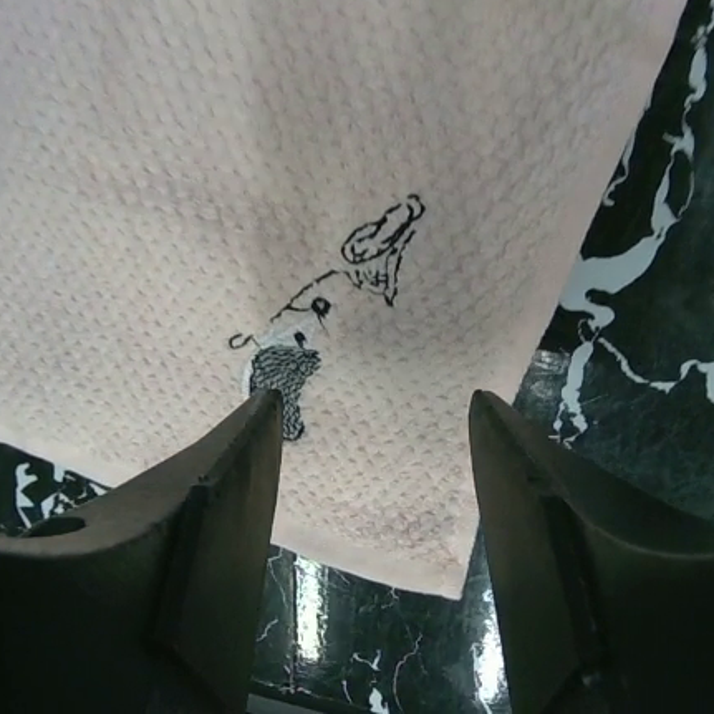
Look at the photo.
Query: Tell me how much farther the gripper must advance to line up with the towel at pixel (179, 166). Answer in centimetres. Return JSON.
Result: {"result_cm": 5.7}
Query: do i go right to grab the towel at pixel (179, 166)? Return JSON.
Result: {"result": false}
